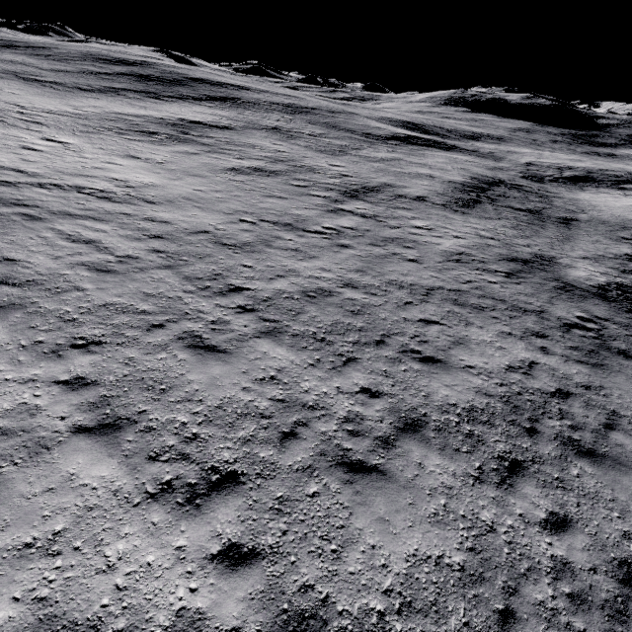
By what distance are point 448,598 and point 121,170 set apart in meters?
21.2

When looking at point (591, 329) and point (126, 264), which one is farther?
point (591, 329)

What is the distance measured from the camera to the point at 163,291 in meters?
8.71

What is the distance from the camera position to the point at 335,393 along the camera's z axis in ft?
23.5

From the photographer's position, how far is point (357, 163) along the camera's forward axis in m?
29.5

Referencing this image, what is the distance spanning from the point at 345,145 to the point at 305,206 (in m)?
23.0

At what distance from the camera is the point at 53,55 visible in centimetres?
6247

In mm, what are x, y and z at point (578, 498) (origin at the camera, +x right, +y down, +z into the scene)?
(5257, 3653, 6336)

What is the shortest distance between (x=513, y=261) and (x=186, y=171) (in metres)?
19.3

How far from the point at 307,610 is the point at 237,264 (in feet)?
30.2

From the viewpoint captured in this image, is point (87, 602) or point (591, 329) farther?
point (591, 329)

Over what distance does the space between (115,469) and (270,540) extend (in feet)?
8.53

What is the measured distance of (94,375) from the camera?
604 centimetres

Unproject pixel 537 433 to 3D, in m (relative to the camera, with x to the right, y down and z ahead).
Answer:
(5.25, 2.77, 7.48)

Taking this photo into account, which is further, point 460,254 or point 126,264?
point 460,254

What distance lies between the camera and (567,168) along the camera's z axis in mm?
43406

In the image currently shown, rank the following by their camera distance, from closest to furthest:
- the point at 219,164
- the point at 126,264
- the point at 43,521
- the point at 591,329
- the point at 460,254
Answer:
1. the point at 43,521
2. the point at 126,264
3. the point at 591,329
4. the point at 460,254
5. the point at 219,164

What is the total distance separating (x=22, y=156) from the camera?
50.6ft

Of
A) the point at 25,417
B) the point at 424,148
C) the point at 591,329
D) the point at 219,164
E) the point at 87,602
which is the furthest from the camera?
the point at 424,148

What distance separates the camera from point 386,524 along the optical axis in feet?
16.9

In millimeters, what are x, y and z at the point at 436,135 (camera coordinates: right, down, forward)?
(26534, -39530, 69312)

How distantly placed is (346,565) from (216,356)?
4.62 metres

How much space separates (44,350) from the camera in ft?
20.4
